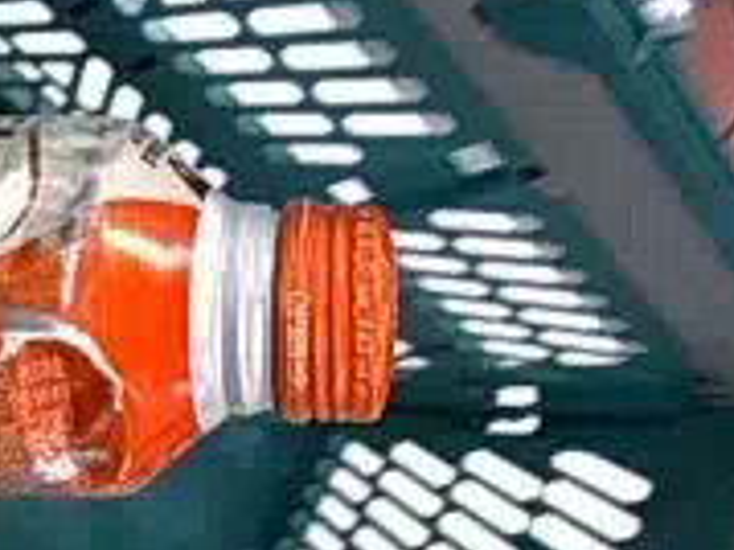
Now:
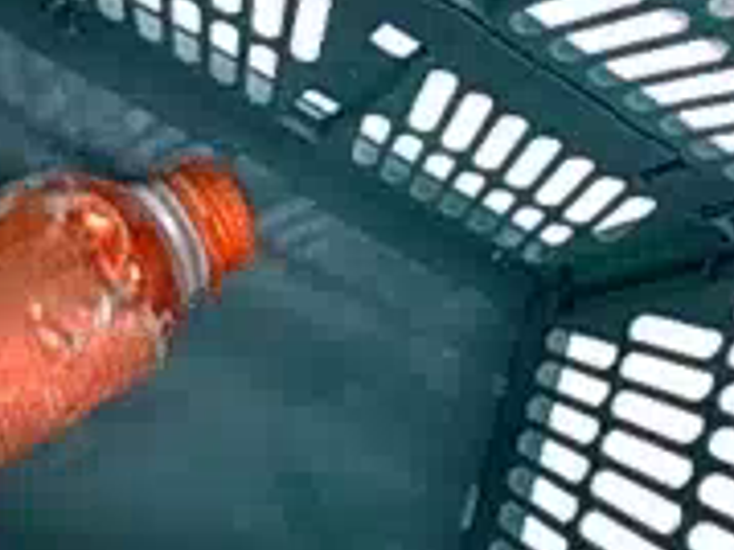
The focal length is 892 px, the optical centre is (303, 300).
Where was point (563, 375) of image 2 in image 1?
[337, 472]
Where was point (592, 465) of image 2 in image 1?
[344, 549]
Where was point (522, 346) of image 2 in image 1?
[310, 441]
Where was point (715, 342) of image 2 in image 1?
[448, 477]
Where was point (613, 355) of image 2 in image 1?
[376, 466]
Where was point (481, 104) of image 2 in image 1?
hidden
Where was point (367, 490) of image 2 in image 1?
[167, 538]
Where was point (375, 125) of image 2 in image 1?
hidden
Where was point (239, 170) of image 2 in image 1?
hidden
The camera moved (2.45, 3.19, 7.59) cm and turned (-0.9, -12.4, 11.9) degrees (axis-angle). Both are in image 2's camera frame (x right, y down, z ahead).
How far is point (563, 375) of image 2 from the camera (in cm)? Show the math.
Match in image 1: (337, 472)
Lens distortion: small
With the camera's turn undone = (337, 472) rotated by (0.9, 12.4, -11.9) degrees = (568, 432)
Disparity in y = 432 − 375 = 57 px
Pixels from centre = 432 − 300 = 132 px
Depth = (focal length × move down − pixels from centre × move ahead) / disparity = (892 × 3.19 − 132 × 7.59) / 57 = (2845.48 − 1001.88) / 57 = 1843.6 / 57 = 32.3 cm
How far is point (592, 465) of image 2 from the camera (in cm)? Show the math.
Match in image 1: (344, 549)
Lens distortion: small
With the camera's turn undone = (344, 549) rotated by (0.9, 12.4, -11.9) degrees = (592, 509)
Disparity in y = 509 − 465 = 44 px
Pixels from centre = 509 − 300 = 209 px
Depth = (focal length × move down − pixels from centre × move ahead) / disparity = (892 × 3.19 − 209 × 7.59) / 44 = (2845.48 − 1586.31) / 44 = 1259.17 / 44 = 28.6 cm
